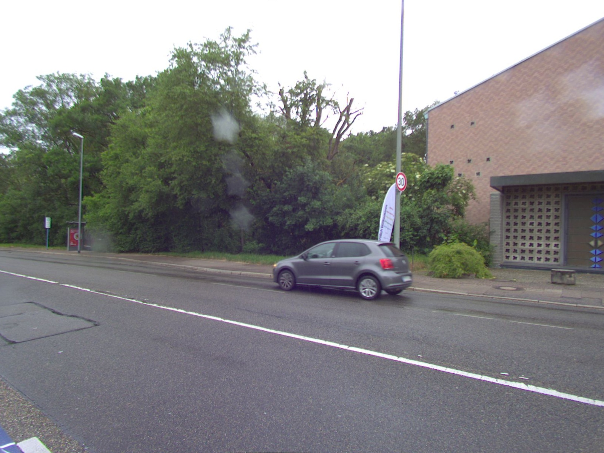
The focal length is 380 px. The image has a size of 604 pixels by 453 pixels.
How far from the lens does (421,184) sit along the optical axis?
1885 cm

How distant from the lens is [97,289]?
948 centimetres

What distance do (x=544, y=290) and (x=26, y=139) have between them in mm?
52561

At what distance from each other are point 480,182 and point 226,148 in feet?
47.1

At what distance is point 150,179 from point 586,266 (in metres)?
24.9

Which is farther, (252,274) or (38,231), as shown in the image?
(38,231)

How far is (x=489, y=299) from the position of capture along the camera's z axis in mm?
9634

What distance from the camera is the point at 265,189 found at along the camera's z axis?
20.9 m

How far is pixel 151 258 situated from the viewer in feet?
91.0

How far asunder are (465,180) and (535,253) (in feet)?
21.0

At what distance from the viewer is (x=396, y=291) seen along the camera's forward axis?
28.4 ft

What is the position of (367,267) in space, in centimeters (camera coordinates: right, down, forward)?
(152, 93, 901)

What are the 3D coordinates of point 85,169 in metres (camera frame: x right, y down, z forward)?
(-24.65, -6.31, 41.24)

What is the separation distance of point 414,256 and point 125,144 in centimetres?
2744

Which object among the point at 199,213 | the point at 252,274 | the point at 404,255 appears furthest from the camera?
the point at 199,213

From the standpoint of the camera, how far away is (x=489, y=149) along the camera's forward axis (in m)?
21.9

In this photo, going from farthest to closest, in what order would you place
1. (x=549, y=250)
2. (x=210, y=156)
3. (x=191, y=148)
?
(x=210, y=156), (x=191, y=148), (x=549, y=250)

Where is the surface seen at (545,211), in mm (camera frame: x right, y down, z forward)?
(10612, -645, 17314)

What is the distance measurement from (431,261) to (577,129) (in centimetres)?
1636

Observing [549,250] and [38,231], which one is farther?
[38,231]

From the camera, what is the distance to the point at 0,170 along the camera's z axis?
2037 inches

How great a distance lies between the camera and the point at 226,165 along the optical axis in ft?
66.2

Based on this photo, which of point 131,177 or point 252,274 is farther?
point 131,177
